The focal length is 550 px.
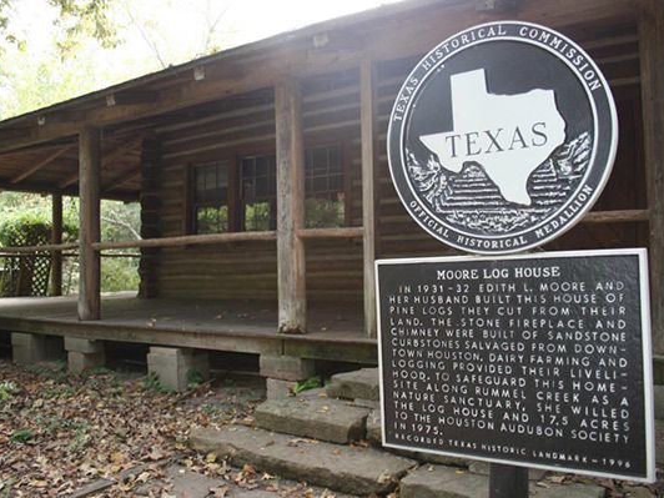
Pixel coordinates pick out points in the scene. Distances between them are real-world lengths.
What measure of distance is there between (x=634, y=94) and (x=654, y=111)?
3.30 metres

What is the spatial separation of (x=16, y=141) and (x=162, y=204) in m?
3.16

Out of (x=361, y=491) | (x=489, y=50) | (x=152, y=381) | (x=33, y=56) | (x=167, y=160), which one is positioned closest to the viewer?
(x=489, y=50)

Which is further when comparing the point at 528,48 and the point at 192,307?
the point at 192,307

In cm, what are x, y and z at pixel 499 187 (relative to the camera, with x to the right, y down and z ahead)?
(74, -27, 241)

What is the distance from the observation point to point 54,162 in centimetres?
1196

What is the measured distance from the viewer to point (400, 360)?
106 inches

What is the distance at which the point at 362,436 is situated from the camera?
438cm

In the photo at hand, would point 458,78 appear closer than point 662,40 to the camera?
Yes

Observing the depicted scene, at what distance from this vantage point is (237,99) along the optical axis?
378 inches

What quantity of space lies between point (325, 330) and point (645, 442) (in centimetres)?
418

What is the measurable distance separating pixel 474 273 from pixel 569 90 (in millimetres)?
871

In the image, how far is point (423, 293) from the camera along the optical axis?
2626mm

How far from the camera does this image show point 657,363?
12.9 ft

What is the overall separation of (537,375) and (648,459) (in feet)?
1.57

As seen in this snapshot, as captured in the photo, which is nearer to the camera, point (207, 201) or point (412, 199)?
point (412, 199)

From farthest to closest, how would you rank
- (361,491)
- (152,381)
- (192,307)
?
(192,307)
(152,381)
(361,491)

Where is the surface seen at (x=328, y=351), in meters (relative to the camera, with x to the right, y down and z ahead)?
(-0.03, 1.02, 5.45)

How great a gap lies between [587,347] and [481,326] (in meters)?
0.44

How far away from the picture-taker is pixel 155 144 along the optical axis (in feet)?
37.4

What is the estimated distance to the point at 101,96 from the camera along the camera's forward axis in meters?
7.01

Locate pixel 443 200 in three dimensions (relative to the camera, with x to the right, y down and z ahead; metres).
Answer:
(0.52, -0.23, 2.57)

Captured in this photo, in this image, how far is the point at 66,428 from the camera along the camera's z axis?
5529 mm
